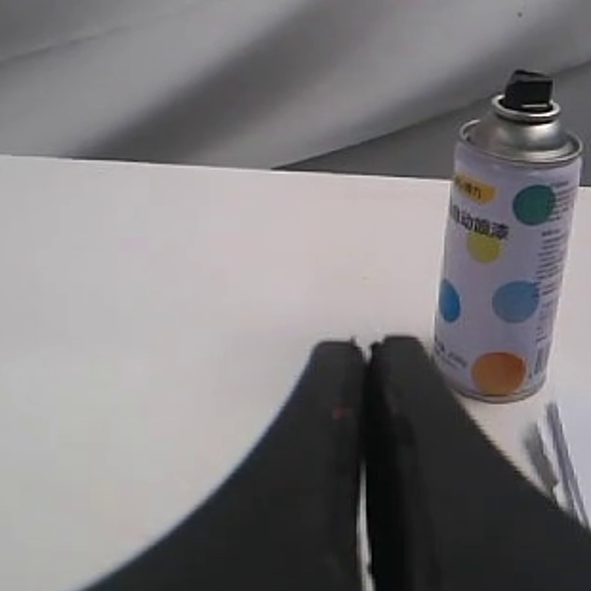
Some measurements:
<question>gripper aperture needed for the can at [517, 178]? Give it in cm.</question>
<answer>5.7 centimeters.</answer>
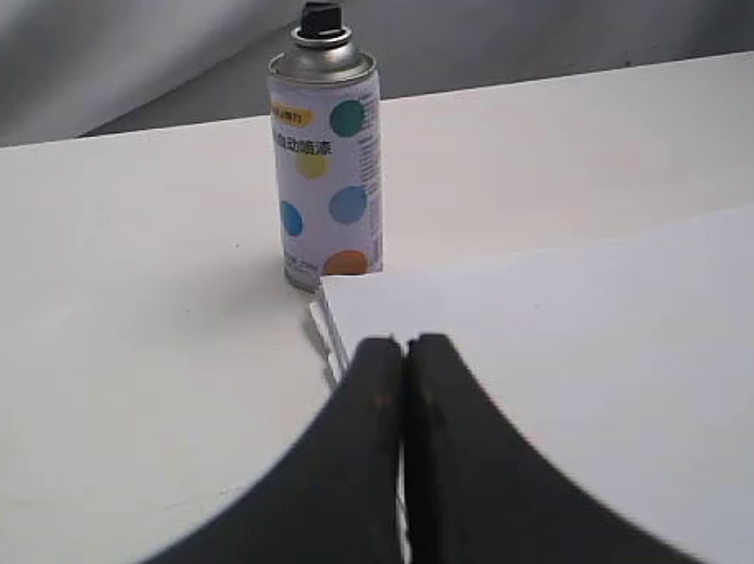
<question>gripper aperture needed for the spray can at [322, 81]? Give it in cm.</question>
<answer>5.5 centimeters.</answer>
